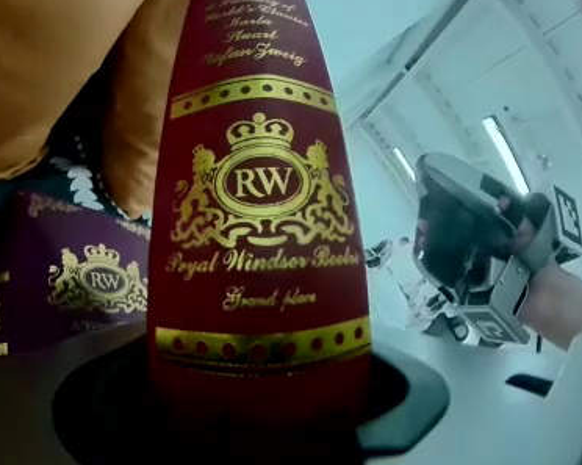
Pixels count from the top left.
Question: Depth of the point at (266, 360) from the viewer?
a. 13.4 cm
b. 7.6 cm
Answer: b.

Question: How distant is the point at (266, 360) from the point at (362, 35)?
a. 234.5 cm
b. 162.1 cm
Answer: b.

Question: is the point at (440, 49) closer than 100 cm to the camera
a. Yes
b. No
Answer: b.

